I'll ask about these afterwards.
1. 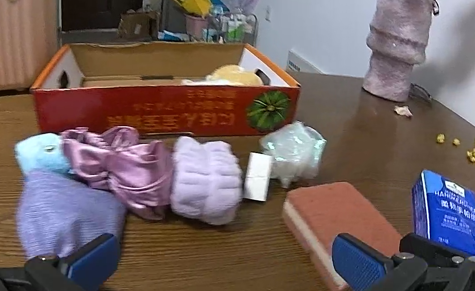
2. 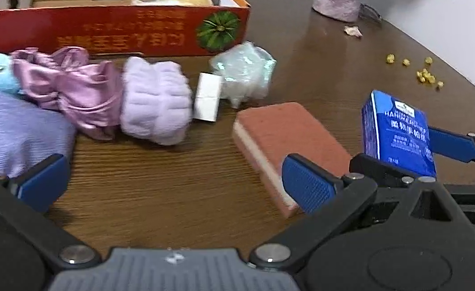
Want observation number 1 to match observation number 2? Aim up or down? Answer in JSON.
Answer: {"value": "down"}
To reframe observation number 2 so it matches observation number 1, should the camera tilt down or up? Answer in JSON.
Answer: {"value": "up"}
